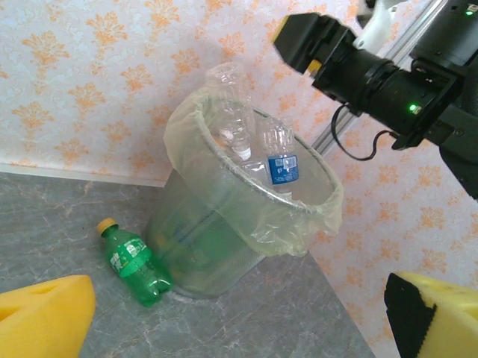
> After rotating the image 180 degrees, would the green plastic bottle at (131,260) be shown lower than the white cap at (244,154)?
no
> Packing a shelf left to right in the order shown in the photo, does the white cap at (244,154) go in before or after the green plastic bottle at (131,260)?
after
